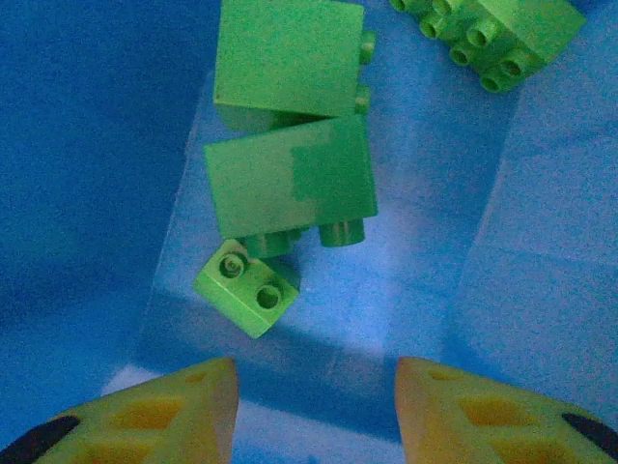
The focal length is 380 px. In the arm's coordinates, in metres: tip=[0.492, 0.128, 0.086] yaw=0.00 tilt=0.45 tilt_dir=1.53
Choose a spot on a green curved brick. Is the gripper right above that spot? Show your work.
Green curved brick: pixel (249, 290)
Going straight down, the gripper lands at: (311, 316)
Gap right in the picture ≈ -0.022 m
Gap up in the picture ≈ 0.016 m
Picture right, in the arm's axes = (cos(yaw), sin(yaw)) = (cos(0.00), sin(0.00)) = (1.000, 0.000)
Picture up, in the arm's axes = (-sin(yaw), cos(yaw)) = (0.000, 1.000)
Move = gap right * picture right + gap up * picture up = -0.022 * (1.000, 0.000) + 0.016 * (0.000, 1.000) = (-0.022, 0.016) m
Goal = tip + move = (0.492, 0.128) + (-0.022, 0.016) = (0.470, 0.144) m
Length of the move = sqrt((-0.022)^2 + 0.016^2) = 0.027 m
Lined up (within 0.02 m)? 0.027 >= 0.02, so no
